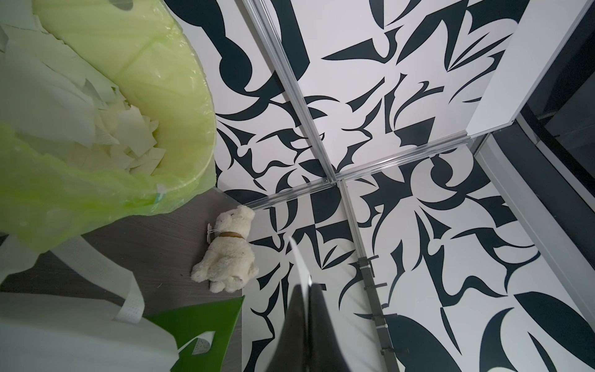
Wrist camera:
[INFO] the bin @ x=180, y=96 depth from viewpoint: 12.7 inches.
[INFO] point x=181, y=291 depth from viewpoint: 20.6 inches.
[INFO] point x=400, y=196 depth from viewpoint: 31.2 inches.
